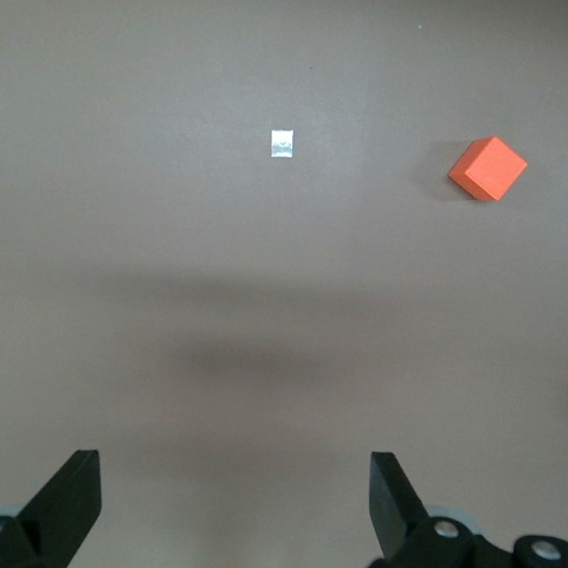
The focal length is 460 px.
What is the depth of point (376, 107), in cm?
51.4
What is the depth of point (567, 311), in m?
0.565
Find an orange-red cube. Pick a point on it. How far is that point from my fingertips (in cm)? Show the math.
Where the fingertips would meet: pixel (236, 462), depth ≈ 16.4 cm
Orange-red cube: pixel (489, 168), depth ≈ 48.3 cm
Ahead = object depth - fingertip depth = 48.3 - 16.4 = 31.9 cm
Right of the fingertips ≈ 24.8 cm
Down from the fingertips ≈ -19.0 cm
Total distance = sqrt(ahead^2 + right^2 + down^2) = sqrt(31.9^2 + 24.8^2 + (-19.0)^2) = 44.7 cm
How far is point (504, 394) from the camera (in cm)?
58.9
